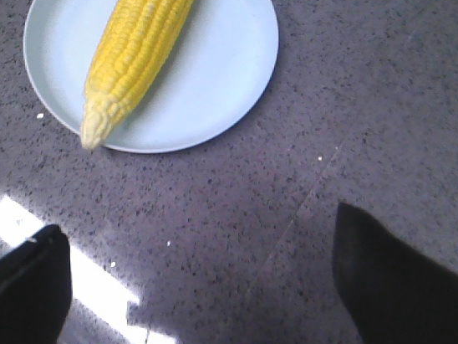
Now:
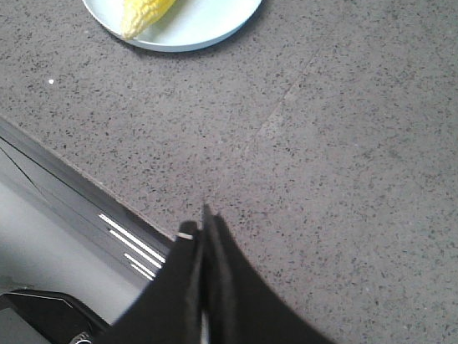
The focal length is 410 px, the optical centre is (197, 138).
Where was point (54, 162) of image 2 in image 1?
hidden
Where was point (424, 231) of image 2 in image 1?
out of view
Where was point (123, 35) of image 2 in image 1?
[85, 145]
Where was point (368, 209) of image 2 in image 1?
out of view
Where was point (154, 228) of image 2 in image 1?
out of view
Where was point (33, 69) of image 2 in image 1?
out of view
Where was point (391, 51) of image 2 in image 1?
[437, 140]
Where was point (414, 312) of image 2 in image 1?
out of view
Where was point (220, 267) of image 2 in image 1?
on the gripper
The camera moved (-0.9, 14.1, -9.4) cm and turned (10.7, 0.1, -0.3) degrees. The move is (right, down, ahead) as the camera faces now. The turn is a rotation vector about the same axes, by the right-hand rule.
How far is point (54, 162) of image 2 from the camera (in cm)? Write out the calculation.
Match in image 1: hidden, so can't triangulate
Estimated depth ≈ 36.8 cm
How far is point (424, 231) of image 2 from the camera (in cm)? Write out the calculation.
Match in image 1: out of view, so can't triangulate
Estimated depth ≈ 30.9 cm
